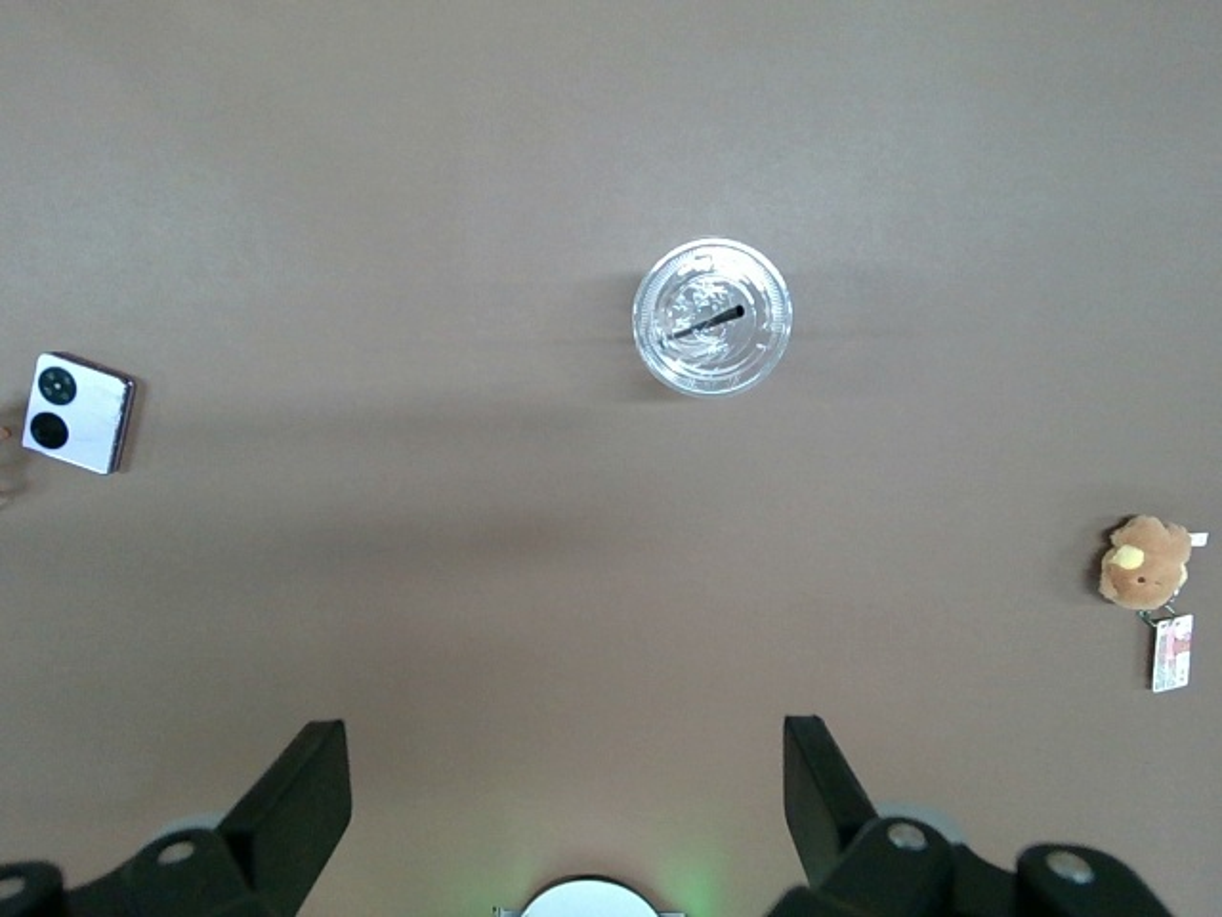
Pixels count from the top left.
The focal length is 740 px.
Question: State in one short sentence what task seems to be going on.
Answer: The open gripper seems to be over a flat surface with a few scattered objects, perhaps about to pick one up.

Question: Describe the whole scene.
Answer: A black two-fingered gripper is open at the bottom of a view looking down on a plain grayish-brown surface. A clear round lidded cup with a dark straw stands above the center, a pale device with two black round lenses lies at the left, and a small brown plush toy with a tag lies at the right. Part of another object just shows at the left edge.

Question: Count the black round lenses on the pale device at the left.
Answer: Two

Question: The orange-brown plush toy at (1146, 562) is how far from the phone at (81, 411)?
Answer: 88.4 centimeters

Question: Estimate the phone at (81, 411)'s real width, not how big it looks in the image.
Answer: 8.0 centimeters

